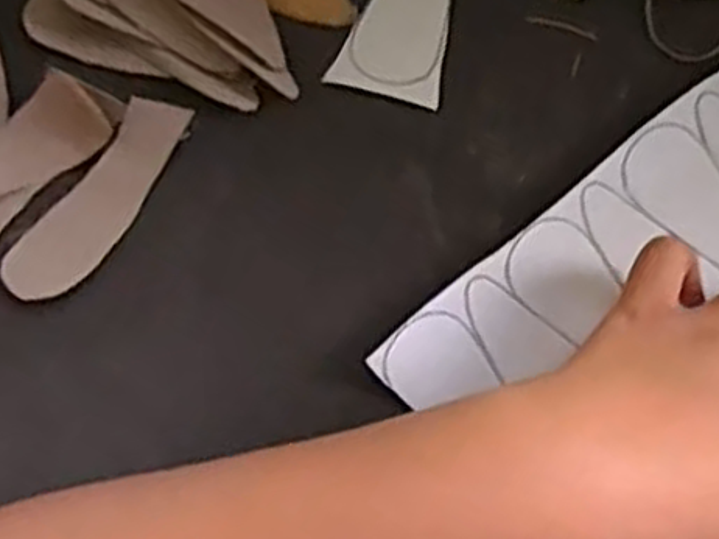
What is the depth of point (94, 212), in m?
0.365
